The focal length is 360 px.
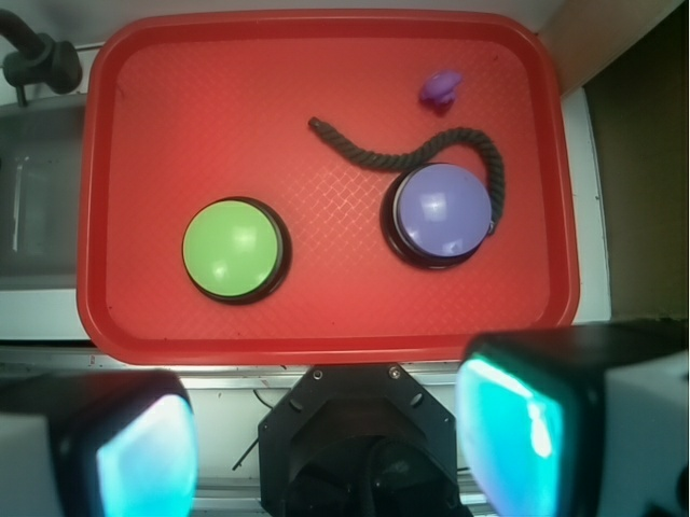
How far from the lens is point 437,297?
297mm

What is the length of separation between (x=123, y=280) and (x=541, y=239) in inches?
14.22

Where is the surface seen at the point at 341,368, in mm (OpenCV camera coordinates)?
(11, 82, 276)

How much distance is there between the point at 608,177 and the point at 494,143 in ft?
0.365

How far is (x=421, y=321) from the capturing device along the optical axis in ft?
0.968

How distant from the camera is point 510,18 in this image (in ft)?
0.999

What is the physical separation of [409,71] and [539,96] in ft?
0.392

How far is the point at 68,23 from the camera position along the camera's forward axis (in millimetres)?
295

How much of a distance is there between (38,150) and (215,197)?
184mm

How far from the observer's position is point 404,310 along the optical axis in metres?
0.296

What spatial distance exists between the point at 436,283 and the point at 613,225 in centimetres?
17.3

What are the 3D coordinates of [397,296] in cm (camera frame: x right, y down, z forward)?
(5.8, 2.8, 29.7)

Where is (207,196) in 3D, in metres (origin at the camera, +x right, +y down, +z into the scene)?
(-0.103, -0.058, 0.303)

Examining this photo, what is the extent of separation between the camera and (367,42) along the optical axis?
315 mm

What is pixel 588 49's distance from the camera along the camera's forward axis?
26.2 centimetres

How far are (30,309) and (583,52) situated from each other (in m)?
0.527

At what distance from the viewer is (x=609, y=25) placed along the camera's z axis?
0.234 metres

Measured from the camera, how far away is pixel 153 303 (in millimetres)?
295
